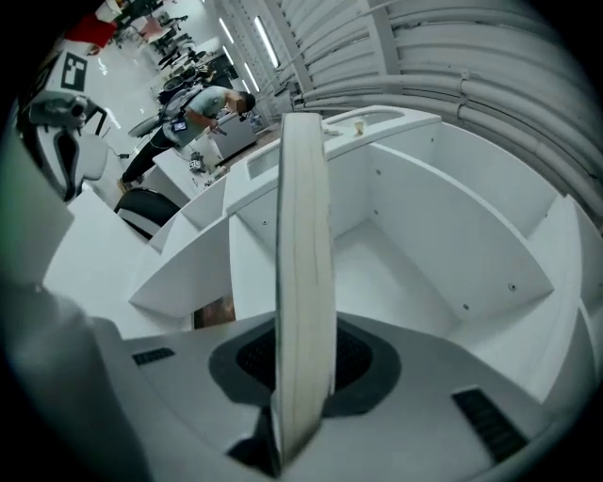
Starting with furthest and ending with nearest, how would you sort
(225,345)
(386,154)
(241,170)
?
1. (241,170)
2. (386,154)
3. (225,345)

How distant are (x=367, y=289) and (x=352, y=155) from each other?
0.306 metres

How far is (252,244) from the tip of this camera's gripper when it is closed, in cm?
17.7

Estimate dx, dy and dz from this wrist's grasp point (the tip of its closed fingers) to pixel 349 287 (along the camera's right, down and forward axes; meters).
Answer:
(0.117, 0.070, 0.230)

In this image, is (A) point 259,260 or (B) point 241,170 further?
(B) point 241,170

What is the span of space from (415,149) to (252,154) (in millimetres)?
497

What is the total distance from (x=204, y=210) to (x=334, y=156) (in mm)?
474

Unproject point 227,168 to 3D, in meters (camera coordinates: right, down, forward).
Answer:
(-1.045, -0.955, 1.664)

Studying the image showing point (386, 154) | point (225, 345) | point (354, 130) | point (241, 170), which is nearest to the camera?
point (225, 345)

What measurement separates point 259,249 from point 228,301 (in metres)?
0.382

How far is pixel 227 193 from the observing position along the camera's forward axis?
282mm

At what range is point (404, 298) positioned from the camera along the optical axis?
0.275m

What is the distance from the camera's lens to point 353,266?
14.30 inches

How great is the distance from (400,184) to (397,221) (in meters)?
0.099

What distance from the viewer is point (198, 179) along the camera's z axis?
41.68 inches

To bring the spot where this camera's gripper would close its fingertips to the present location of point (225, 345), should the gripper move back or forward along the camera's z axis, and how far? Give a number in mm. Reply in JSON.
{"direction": "back", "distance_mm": 52}

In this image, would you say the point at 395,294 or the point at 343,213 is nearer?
the point at 395,294

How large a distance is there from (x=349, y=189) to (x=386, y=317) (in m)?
0.309

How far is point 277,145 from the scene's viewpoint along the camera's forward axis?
1.292 ft

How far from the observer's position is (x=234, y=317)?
447 mm

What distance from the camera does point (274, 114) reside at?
281.6 cm

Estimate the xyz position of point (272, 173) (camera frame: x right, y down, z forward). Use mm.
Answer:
(-61, -124, 253)

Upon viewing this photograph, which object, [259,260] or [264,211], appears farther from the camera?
[264,211]

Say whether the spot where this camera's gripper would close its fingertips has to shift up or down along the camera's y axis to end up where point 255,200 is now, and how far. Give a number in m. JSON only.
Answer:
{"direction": "up", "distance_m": 0.124}

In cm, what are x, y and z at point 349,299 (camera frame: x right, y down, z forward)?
(10.6, 14.8, 31.9)

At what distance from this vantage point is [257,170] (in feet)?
1.111

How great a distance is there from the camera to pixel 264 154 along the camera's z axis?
0.390 metres
